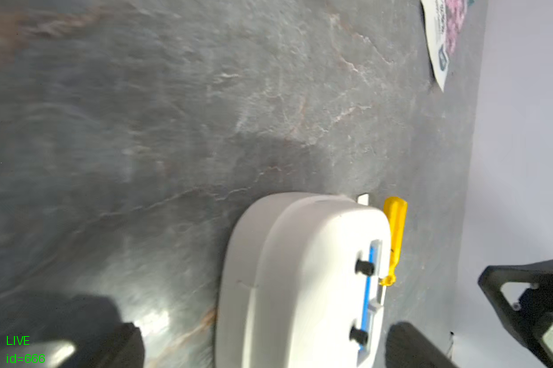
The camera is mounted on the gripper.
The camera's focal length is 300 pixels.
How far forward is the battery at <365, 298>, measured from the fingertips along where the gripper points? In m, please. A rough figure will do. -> 0.04 meters
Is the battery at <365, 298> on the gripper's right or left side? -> right
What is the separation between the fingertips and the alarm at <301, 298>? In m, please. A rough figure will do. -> 0.02 meters
